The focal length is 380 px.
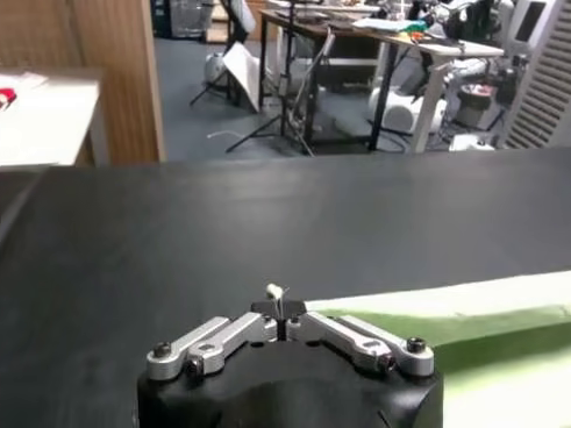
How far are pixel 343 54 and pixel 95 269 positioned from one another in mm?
3954

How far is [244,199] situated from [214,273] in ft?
0.452

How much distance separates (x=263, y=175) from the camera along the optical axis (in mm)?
528

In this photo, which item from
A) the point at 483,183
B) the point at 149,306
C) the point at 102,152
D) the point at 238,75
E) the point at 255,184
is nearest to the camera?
the point at 149,306

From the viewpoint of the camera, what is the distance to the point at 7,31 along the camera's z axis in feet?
3.363

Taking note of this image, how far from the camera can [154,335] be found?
0.291 m

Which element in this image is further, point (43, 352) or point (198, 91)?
point (198, 91)

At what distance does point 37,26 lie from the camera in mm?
1056

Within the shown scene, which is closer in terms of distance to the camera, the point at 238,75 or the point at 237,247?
the point at 237,247

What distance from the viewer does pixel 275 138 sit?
8.711 ft

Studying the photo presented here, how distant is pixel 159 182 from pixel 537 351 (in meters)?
0.428

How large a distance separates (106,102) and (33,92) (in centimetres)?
29.7

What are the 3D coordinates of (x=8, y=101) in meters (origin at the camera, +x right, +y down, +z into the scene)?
(-0.510, -0.207, 0.670)

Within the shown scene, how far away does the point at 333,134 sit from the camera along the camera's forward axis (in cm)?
287.4

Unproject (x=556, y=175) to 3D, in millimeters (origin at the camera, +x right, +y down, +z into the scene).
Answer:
(421, -61, 618)

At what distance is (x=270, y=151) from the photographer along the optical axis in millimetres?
2484

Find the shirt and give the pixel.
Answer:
[494, 307]

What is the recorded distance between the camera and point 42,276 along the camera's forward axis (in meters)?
0.331
